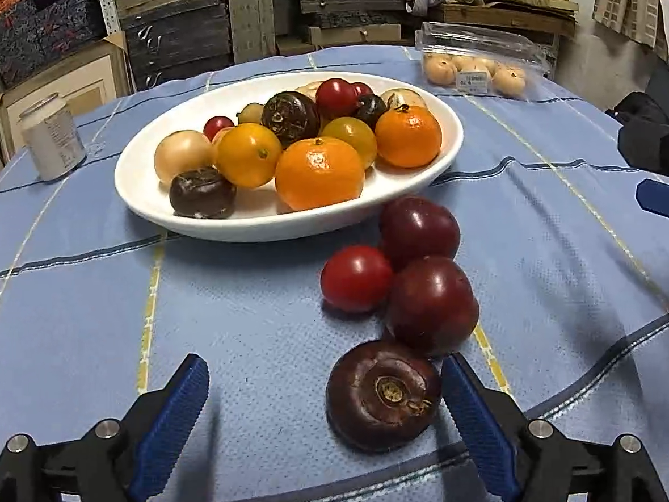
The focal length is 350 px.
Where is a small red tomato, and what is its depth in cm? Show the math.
Location: (357, 279)
Endpoints: (357, 245), (357, 312)
Span in pixels = 312 - 245 = 67 px
True span ≈ 2.9 cm
Depth = focal length * true span / span in pixels = 350 * 2.9 / 67 = 15.1 cm
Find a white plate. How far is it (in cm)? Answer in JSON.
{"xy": [259, 220], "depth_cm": 15.1}
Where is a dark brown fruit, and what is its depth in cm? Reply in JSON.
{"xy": [382, 389], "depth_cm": 11.6}
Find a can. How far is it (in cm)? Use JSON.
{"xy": [51, 138], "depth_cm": 26.8}
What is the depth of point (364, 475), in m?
0.112
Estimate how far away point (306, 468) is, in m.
0.115
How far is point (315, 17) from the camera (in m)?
1.045
